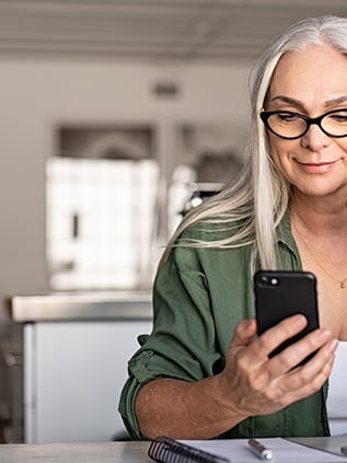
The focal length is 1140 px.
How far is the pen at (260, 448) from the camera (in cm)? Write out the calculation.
Edge pixels: (248, 440), (272, 459)
Actual size across the line of sight ≈ 3.6 cm
Apparent size = sqrt((272 - 248)^2 + (459 - 440)^2) = 31 px
Distance from the camera = focal length * actual size / apparent size = 1140 * 3.6 / 31 = 132.4 cm
